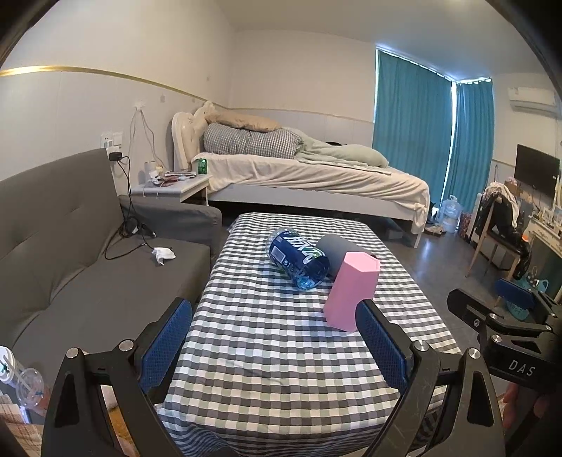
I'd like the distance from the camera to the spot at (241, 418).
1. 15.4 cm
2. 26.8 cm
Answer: 1. 15.4 cm
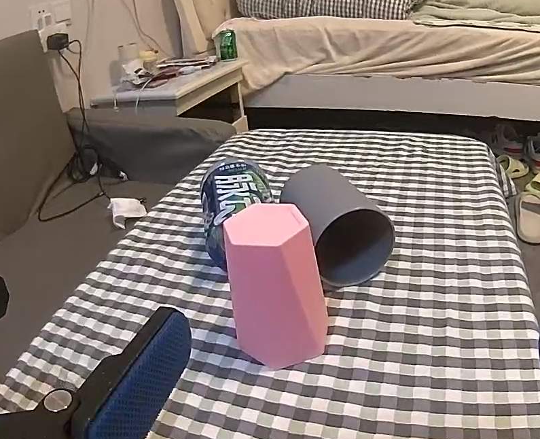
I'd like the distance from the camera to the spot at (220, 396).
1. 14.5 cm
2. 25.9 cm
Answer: 2. 25.9 cm
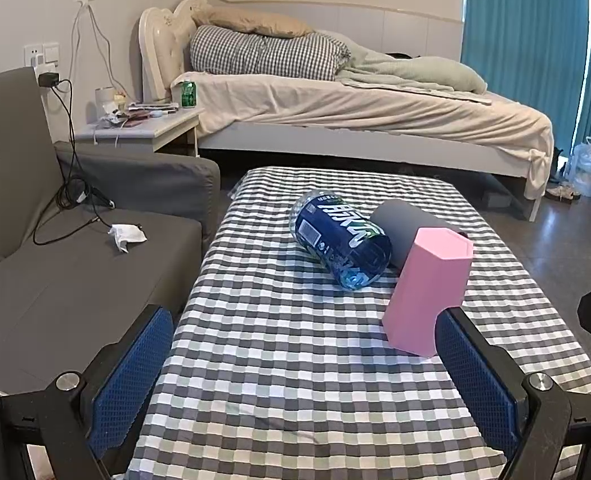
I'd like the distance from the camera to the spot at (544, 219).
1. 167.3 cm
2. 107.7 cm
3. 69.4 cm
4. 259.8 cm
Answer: 1. 167.3 cm
